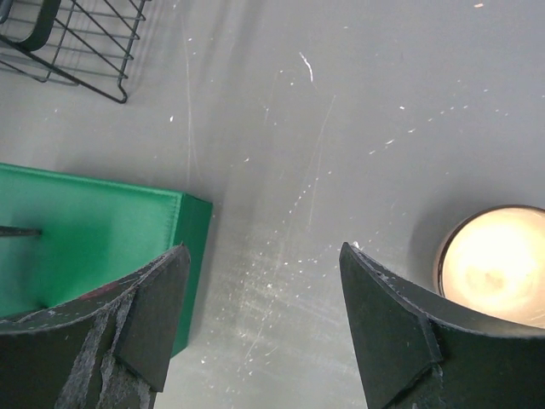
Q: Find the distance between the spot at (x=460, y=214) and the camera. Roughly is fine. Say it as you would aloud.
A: Thirty-six centimetres.
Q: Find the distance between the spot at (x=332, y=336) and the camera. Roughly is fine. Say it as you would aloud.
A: Thirty-six centimetres.
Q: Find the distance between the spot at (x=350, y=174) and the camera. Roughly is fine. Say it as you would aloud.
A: Thirty-eight centimetres.
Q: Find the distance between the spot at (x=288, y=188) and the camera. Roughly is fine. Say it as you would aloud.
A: Thirty-nine centimetres.
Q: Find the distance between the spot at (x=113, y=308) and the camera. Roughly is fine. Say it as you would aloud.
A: Eight centimetres.
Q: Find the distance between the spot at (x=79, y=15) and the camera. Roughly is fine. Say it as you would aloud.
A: Forty-five centimetres.
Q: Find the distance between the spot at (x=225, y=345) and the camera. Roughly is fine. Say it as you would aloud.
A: Thirty-eight centimetres.
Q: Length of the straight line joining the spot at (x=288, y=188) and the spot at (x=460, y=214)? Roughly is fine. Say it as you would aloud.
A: Nineteen centimetres.
